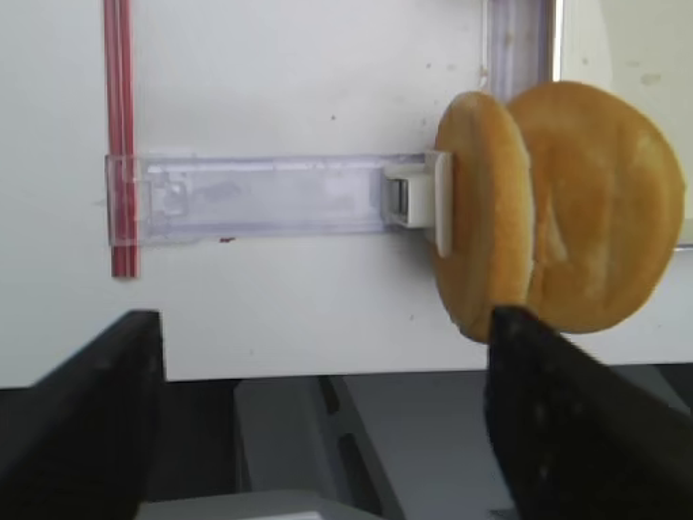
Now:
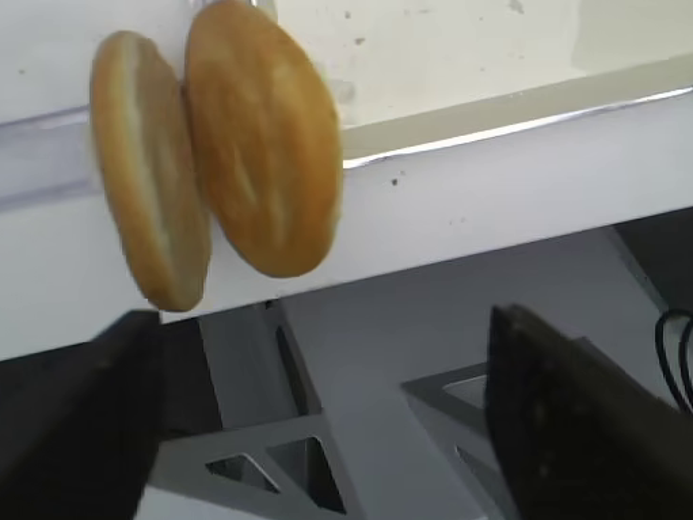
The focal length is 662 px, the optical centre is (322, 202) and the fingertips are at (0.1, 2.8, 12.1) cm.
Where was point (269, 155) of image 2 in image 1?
[606, 213]
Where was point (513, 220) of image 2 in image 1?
out of view
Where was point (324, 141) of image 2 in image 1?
[675, 207]
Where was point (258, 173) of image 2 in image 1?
[583, 228]
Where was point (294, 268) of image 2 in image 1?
[596, 323]
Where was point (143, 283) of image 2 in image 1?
[478, 306]
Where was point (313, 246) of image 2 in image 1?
[632, 304]
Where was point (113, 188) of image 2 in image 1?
[501, 209]
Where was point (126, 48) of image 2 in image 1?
[499, 103]
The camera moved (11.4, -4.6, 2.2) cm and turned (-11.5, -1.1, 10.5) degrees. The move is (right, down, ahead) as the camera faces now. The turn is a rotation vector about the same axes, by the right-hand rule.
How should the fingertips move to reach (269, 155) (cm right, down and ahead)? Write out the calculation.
In image 1: (606, 213)
Lens distortion: small
Without the rotation = (606, 213) rotated by (11.5, 1.1, -10.5) degrees = (613, 23)
Parallax in x = 613 - 269 = 344 px
Pixels from centre = 613 - 322 = 291 px
Depth = (focal length · move right - pixels from centre · move ahead) / parallax = (662 · 11.4 - 291 · 2.2) / 344 = (7546.8 - 640.2) / 344 = 6906.6 / 344 = 20.1 cm
Right of the camera = (x - centre x) · depth / focal length = (269 - 322) · 20.1 / 662 = -1.6 cm
Down from the camera = (y - centre y) · depth / focal length = (155 - 202) · 20.1 / 662 = -1.4 cm
Offset = (right, down, depth) - fingertips = (-1.6, -1.4, 20.1) - (0.1, 2.8, 12.1) = (-1.7, -4.2, 8.0) cm
Between the fingers? no
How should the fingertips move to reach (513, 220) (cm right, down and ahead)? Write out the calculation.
In image 1: out of view, so can't triangulate
Depth by eye ≈ 30.6 cm
Right of the camera = (x - centre x) · depth / focal length = (513 - 322) · 30.6 / 662 = 8.8 cm
Down from the camera = (y - centre y) · depth / focal length = (220 - 202) · 30.6 / 662 = 0.8 cm
Offset = (right, down, depth) - fingertips = (8.8, 0.8, 30.6) - (0.1, 2.8, 12.1) = (8.7, -2.0, 18.5) cm
Between the fingers? no
